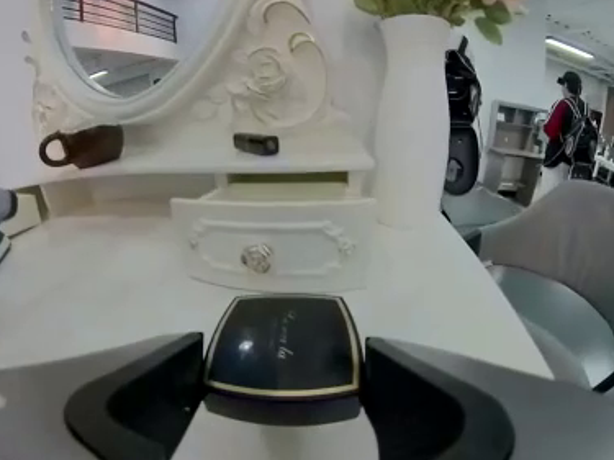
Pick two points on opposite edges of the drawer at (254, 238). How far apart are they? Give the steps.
Actual span ≈ 16.1 cm
Edges: (179, 238), (370, 238)
Span in pixels = 370 - 179 = 191 px
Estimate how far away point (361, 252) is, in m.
0.189
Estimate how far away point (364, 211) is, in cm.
17.8
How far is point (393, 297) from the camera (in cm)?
18.9
